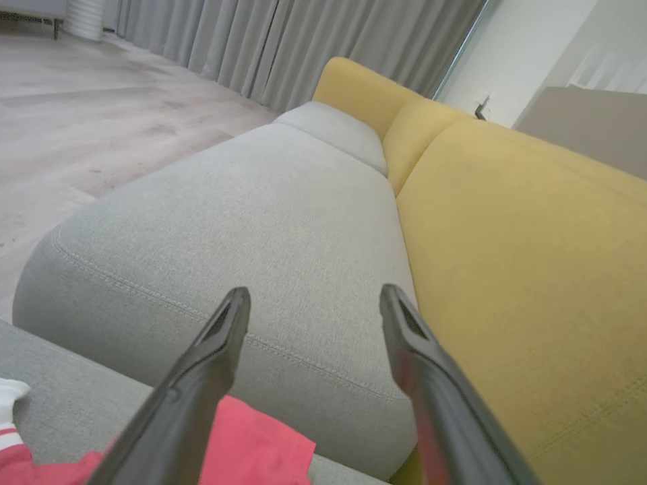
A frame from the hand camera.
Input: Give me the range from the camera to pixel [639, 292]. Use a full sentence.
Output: Along the camera's viewing axis, pixel [639, 292] is 0.315m out.
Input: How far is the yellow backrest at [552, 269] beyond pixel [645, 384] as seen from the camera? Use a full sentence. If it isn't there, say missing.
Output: The additional distance from the camera to the yellow backrest at [552, 269], beyond pixel [645, 384], is 0.137m.
